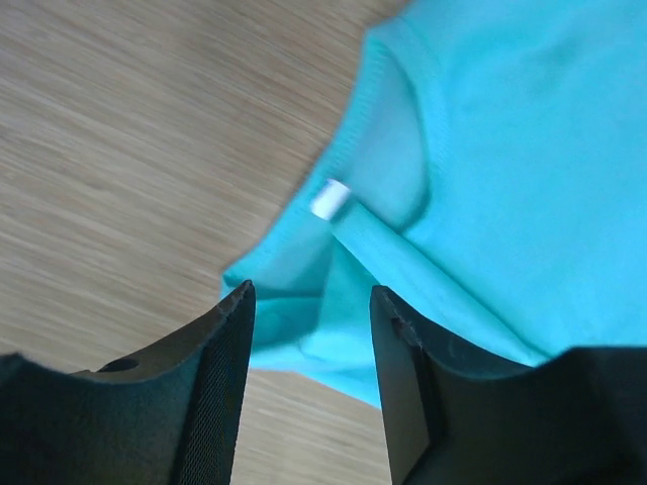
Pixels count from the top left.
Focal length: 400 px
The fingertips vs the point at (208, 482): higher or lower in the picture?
higher
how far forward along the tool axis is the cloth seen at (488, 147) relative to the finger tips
4.5 inches
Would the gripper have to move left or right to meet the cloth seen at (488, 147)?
right
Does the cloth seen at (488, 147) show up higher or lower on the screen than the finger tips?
higher
